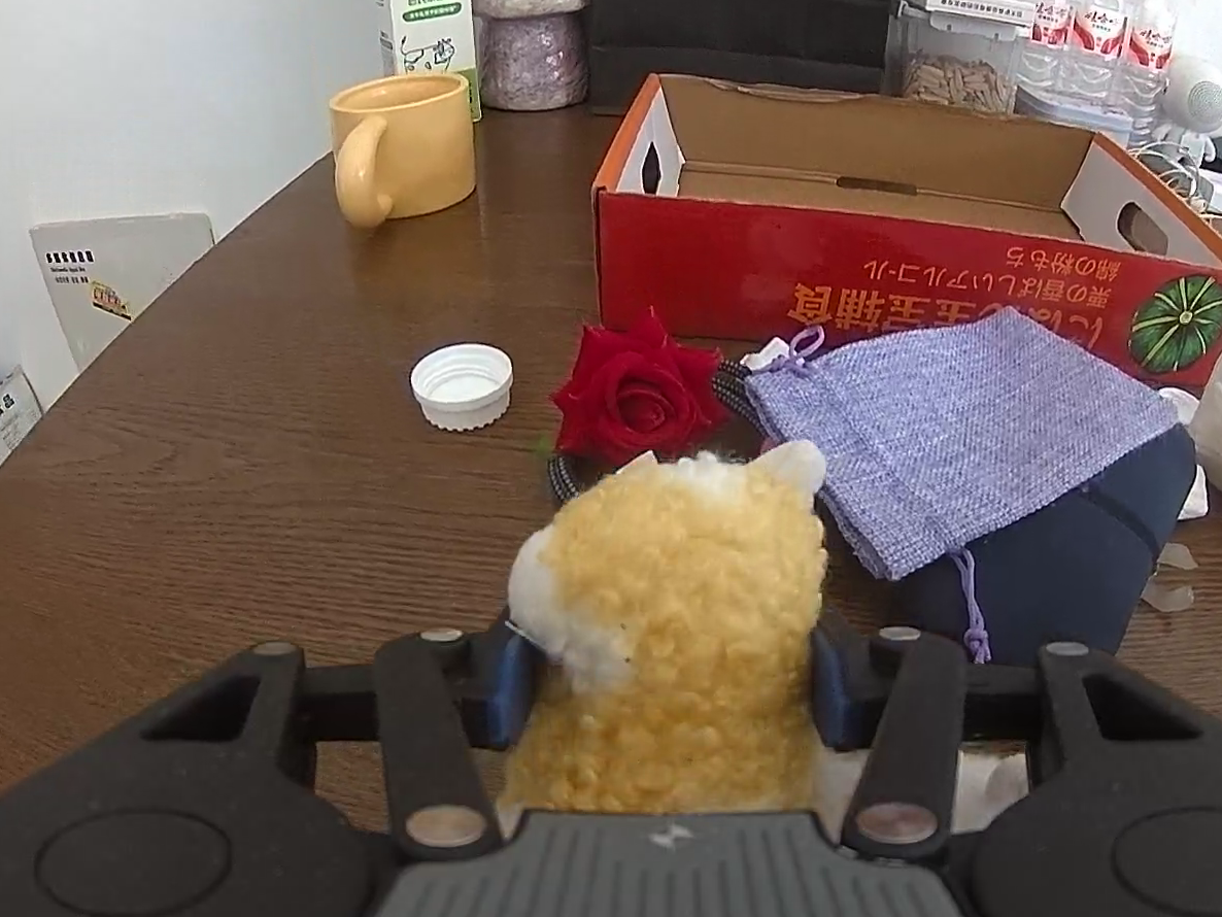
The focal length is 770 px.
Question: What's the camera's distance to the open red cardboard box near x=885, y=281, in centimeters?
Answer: 32.5 cm.

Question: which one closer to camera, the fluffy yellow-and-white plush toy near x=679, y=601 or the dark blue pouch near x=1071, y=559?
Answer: The fluffy yellow-and-white plush toy.

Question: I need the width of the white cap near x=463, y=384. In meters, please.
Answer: 0.041 m.

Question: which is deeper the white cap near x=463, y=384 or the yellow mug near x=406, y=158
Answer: The yellow mug.

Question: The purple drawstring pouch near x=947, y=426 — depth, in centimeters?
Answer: 25.8 cm.

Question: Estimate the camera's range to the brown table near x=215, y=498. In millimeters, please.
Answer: 264 mm.

